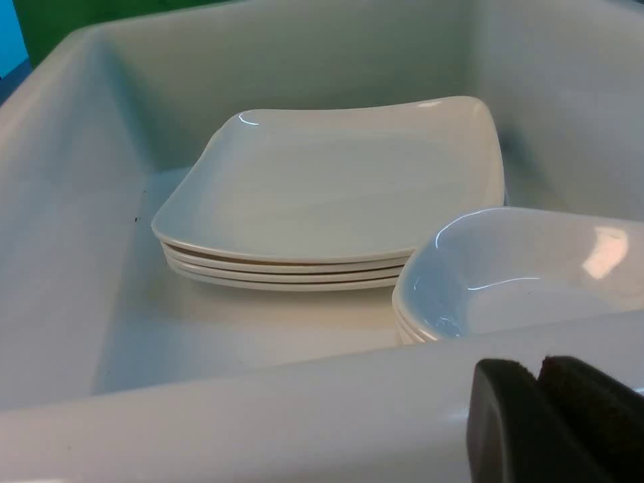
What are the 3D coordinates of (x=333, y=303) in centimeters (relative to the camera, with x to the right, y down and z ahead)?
(0.7, 4.0, 39.2)

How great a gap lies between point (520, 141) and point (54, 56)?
38.0 cm

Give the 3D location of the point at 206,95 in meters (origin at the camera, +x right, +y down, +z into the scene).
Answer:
(-0.111, -0.140, 0.578)

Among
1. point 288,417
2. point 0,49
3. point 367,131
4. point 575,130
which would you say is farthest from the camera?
point 0,49

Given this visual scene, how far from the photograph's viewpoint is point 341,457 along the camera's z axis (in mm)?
131

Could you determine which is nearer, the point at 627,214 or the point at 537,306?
the point at 537,306

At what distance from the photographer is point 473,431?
117 millimetres

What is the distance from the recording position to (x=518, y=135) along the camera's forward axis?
1.702 feet

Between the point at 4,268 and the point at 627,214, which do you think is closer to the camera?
the point at 4,268

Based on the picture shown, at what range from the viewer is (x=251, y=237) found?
403mm

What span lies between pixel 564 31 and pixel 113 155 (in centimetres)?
35.7

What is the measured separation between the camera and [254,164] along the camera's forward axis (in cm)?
49.8

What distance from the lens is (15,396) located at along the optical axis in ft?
0.897

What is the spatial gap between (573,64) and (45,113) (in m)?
0.353

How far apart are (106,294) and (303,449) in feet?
1.021

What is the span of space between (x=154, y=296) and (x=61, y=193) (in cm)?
9.5

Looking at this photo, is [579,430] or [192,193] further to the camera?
[192,193]

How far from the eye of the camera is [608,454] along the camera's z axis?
90mm

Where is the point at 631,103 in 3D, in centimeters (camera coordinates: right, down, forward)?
(18.2, -8.1, 37.1)

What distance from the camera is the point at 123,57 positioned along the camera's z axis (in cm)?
55.1

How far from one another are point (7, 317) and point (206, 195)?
190mm

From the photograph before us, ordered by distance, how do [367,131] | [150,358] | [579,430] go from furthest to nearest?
[367,131] → [150,358] → [579,430]

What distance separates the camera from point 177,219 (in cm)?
40.7
